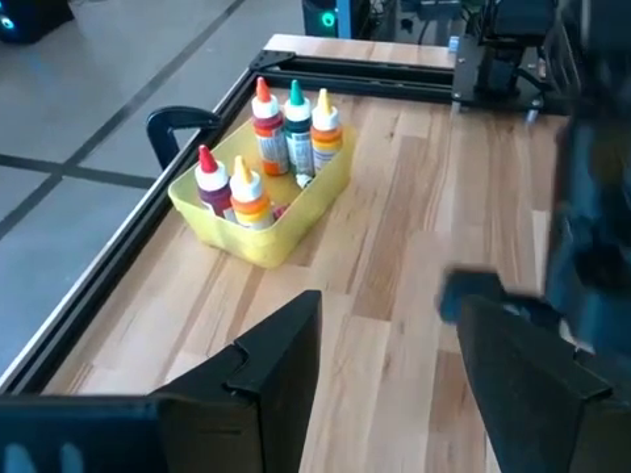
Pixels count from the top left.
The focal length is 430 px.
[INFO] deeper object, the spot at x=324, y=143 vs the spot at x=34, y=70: the spot at x=34, y=70
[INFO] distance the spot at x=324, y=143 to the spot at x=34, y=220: 5.8 ft
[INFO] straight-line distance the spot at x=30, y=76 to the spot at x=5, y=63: 1.0 ft
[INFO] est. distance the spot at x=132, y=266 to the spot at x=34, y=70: 9.7 ft
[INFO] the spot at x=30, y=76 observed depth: 8.9 ft
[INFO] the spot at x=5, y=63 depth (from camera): 9.4 ft
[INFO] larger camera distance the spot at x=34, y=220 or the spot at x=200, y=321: the spot at x=34, y=220
